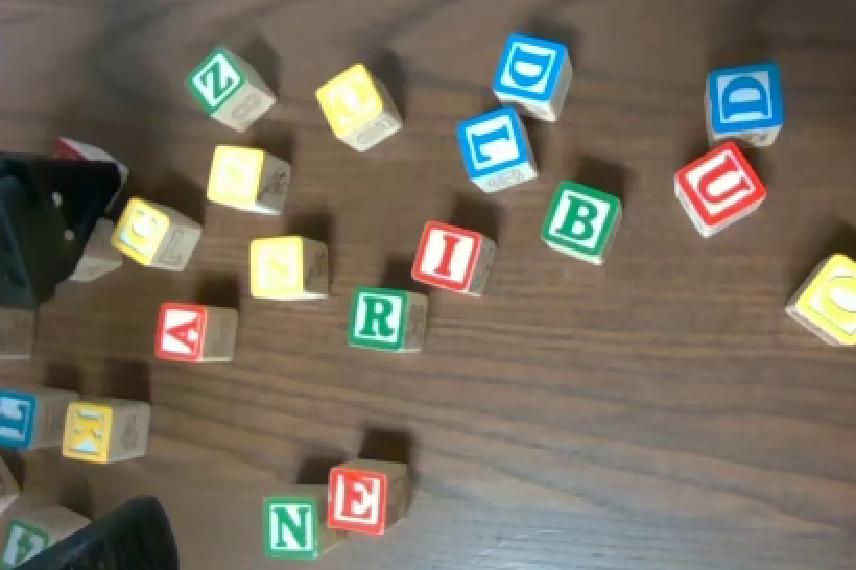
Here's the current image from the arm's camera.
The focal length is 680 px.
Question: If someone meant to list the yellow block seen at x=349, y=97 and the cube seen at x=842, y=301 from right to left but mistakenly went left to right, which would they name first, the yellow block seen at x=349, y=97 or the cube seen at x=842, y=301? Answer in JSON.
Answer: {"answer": "the yellow block"}

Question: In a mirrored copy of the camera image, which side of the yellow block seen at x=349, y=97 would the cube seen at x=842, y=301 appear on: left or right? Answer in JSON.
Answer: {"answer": "left"}

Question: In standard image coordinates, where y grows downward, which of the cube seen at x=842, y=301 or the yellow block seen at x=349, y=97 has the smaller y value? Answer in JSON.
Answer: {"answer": "the yellow block"}

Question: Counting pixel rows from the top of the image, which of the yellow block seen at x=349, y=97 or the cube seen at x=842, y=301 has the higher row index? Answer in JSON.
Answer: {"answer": "the cube"}

